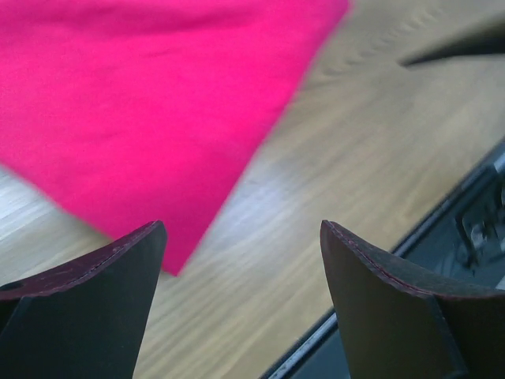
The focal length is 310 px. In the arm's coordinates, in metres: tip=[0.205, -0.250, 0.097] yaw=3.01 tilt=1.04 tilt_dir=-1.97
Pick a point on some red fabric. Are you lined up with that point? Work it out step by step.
Red fabric: pixel (139, 104)
Spot straight below the gripper: (199, 226)
Offset right in the image: about -0.045 m
Offset up in the image: about 0.085 m
Image right, in the arm's axes = (cos(yaw), sin(yaw)) = (cos(3.01), sin(3.01)) = (-0.991, 0.131)
Image up, in the arm's axes = (-sin(yaw), cos(yaw)) = (-0.131, -0.991)
Move = offset right * image right + offset up * image up = -0.045 * (-0.991, 0.131) + 0.085 * (-0.131, -0.991) = (0.033, -0.090) m
Goal = tip + move = (0.205, -0.250) + (0.033, -0.090) = (0.238, -0.340) m
Length of the move = sqrt(0.033^2 + (-0.090)^2) = 0.096 m
Lined up (within 0.02 m)? 0.096 >= 0.02, so no
